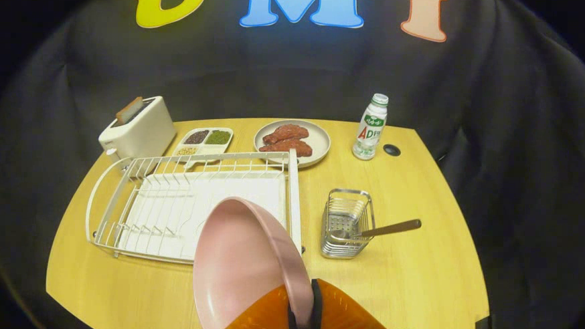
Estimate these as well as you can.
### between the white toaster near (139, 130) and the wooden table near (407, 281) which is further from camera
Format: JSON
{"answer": "white toaster"}

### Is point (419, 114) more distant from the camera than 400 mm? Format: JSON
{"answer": true}

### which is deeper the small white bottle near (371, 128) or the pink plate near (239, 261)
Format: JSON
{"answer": "small white bottle"}

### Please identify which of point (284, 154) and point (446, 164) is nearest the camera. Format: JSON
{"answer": "point (284, 154)"}

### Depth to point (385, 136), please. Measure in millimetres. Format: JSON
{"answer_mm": 679}

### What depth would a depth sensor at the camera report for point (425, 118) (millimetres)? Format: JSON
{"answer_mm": 717}

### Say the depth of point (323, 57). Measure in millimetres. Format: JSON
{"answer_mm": 588}

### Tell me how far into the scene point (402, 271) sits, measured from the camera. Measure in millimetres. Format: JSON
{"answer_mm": 315}

